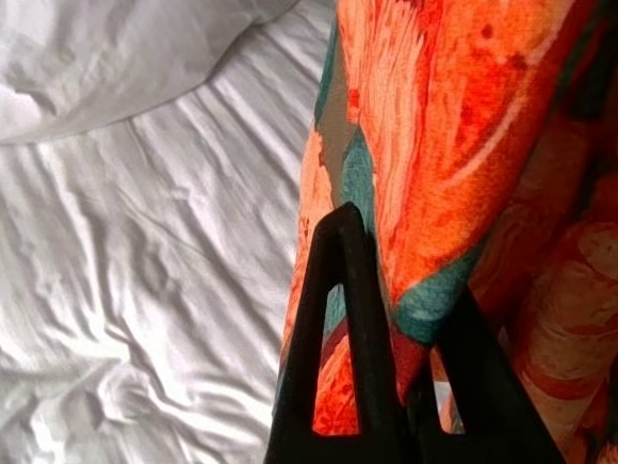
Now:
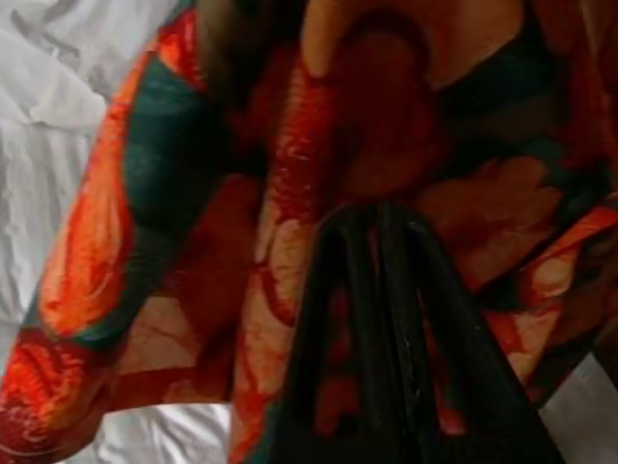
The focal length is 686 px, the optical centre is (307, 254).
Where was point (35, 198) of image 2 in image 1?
out of view
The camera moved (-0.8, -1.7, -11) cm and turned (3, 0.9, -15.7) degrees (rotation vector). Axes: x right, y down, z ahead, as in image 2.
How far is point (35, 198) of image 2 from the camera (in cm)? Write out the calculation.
In image 1: out of view, so can't triangulate
Depth by eye: about 90.1 cm
